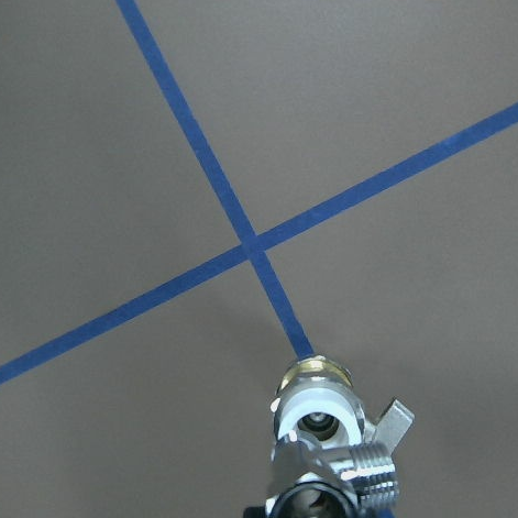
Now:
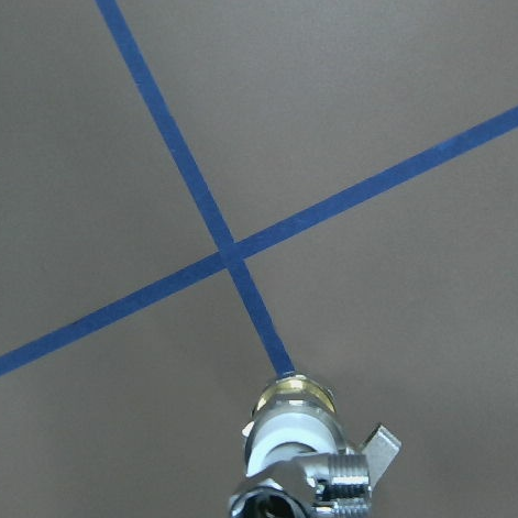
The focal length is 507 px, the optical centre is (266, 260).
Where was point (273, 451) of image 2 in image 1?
[301, 425]
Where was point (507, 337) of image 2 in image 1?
[511, 317]
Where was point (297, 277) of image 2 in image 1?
[314, 266]
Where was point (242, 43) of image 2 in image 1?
[259, 49]
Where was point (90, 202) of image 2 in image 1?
[121, 201]
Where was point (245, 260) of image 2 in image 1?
[266, 251]
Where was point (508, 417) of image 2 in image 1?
[513, 392]
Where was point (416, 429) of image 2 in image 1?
[427, 404]
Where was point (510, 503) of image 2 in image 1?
[516, 471]
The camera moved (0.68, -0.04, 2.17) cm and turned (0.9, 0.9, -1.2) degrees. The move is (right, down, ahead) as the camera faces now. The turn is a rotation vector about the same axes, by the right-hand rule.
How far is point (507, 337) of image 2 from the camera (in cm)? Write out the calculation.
In image 1: (511, 317)
Lens distortion: small
Corrected for the turn = (511, 317) rotated by (-0.9, -0.9, 1.2) degrees = (500, 330)
Disparity in x = 500 - 507 = -7 px, too small to triangulate
Estimated depth ≈ 26.3 cm
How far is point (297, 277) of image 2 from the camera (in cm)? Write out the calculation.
In image 1: (314, 266)
Lens distortion: small
Corrected for the turn = (314, 266) rotated by (-0.9, -0.9, 1.2) degrees = (306, 275)
Disparity in x = 306 - 297 = 9 px, too small to triangulate
Estimated depth ≈ 27.2 cm
